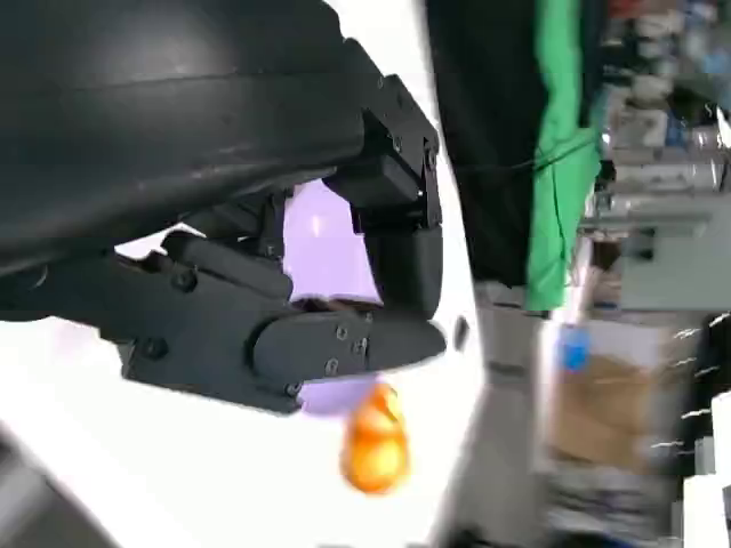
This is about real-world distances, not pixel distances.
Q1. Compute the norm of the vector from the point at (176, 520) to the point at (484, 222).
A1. 74.1 cm

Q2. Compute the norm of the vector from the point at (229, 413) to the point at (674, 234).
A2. 133.6 cm

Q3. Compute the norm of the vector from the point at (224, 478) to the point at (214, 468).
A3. 1.5 cm

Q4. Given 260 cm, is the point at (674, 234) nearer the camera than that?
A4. yes

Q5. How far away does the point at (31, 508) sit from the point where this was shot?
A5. 19.7 cm

